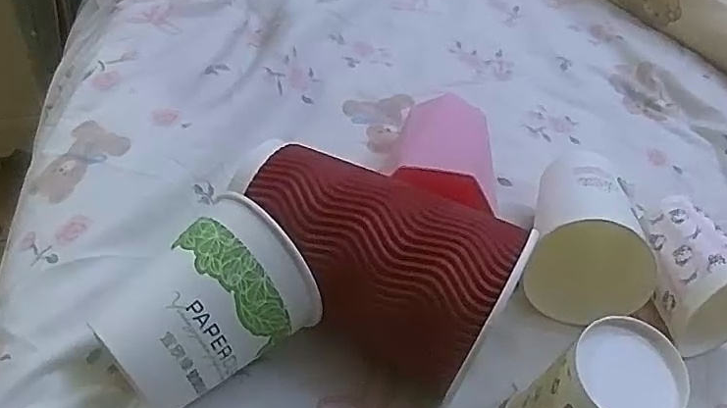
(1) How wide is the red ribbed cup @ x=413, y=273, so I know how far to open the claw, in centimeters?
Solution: About 7.2 cm.
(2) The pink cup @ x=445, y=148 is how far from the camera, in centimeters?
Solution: About 30.4 cm.
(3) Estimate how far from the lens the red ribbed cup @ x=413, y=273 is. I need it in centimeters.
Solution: About 23.6 cm.
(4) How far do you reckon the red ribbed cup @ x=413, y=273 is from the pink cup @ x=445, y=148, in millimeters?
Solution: About 96 mm.
